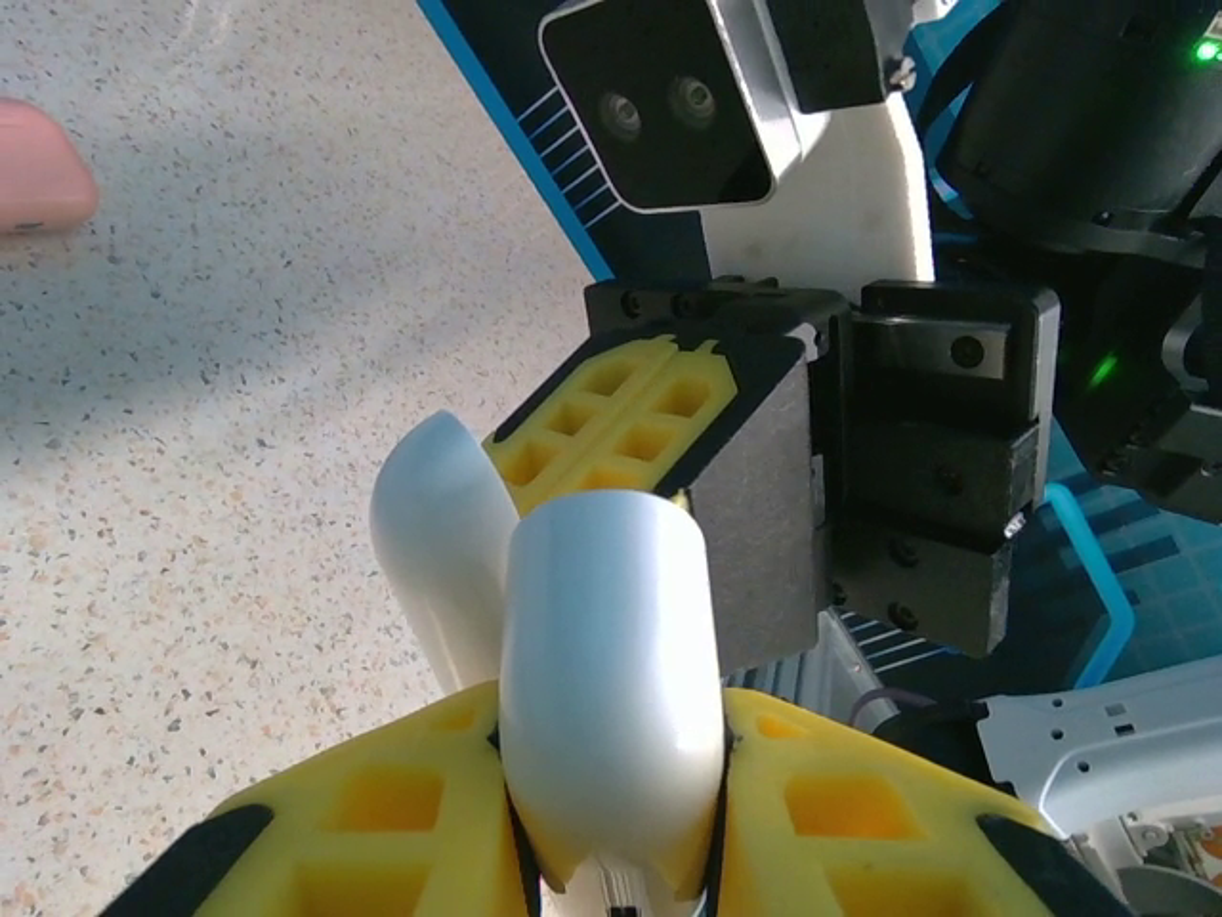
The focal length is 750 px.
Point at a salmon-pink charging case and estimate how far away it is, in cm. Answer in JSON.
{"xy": [48, 190], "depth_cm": 24.3}
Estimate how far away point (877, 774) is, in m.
0.067
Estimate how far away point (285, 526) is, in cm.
28.4
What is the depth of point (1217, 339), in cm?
18.2
